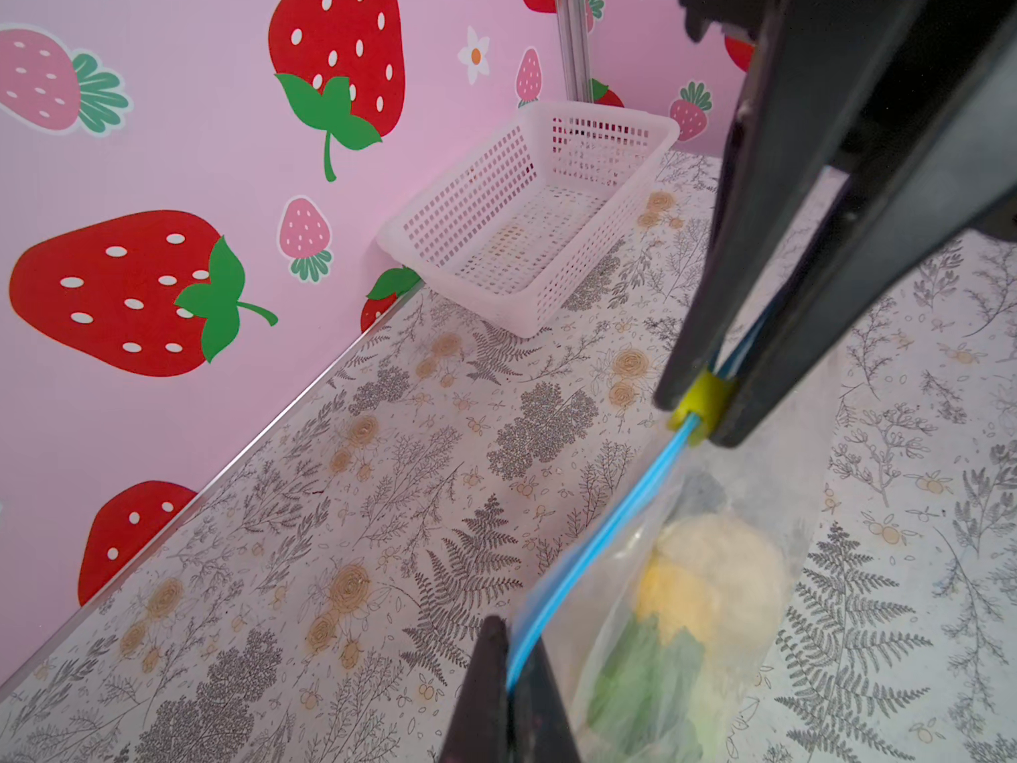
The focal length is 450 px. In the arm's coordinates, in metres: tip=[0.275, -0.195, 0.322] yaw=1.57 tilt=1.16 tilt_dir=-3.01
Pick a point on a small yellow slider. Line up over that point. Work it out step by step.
Small yellow slider: pixel (702, 402)
Where the gripper would land: (624, 728)
Error right in the picture ≈ 0.046 m
Error up in the picture ≈ 0.032 m
Picture right, in the arm's axes = (cos(yaw), sin(yaw)) = (cos(1.57), sin(1.57)) = (0.001, 1.000)
Picture up, in the arm's axes = (-sin(yaw), cos(yaw)) = (-1.000, 0.001)
Move = error right * picture right + error up * picture up = 0.046 * (0.001, 1.000) + 0.032 * (-1.000, 0.001) = (-0.032, 0.046) m
New position = tip + move = (0.275, -0.195) + (-0.032, 0.046) = (0.243, -0.149) m
Length of the move = sqrt((-0.032)^2 + 0.046^2) = 0.056 m
Lined up before the move (within 0.02 m)? 0.056 >= 0.02, so no
